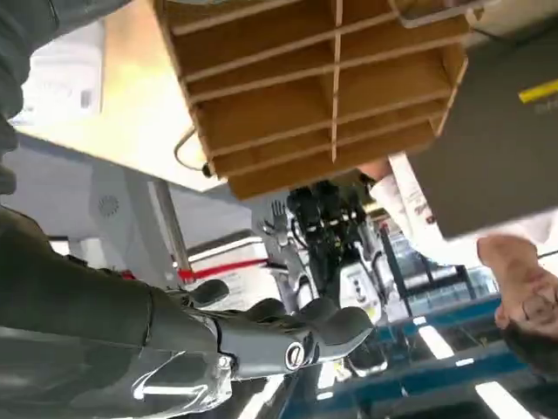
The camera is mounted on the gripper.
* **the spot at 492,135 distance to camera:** 45.7 centimetres
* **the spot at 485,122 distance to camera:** 46.8 centimetres
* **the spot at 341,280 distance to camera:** 223.3 centimetres
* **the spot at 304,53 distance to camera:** 26.8 centimetres
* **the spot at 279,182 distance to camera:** 34.3 centimetres
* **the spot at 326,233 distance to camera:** 237.3 centimetres
